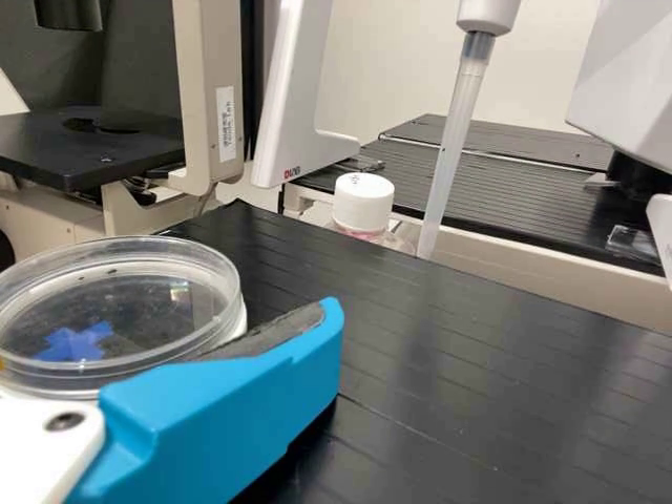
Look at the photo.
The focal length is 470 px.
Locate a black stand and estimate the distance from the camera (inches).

504,390, 5.7 inches

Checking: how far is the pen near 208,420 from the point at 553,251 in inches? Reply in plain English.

I don't see the pen anywhere in the frame.

